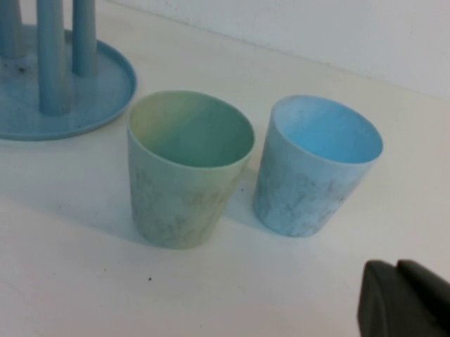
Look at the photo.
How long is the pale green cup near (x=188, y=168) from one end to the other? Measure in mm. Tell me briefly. Estimated 106 mm.
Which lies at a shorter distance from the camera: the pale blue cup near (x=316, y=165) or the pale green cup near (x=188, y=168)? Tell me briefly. The pale green cup, I think.
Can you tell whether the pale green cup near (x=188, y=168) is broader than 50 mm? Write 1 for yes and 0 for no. 1
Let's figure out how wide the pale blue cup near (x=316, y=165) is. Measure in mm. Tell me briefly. 68 mm, roughly.
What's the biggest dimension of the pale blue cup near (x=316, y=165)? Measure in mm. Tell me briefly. Approximately 104 mm.
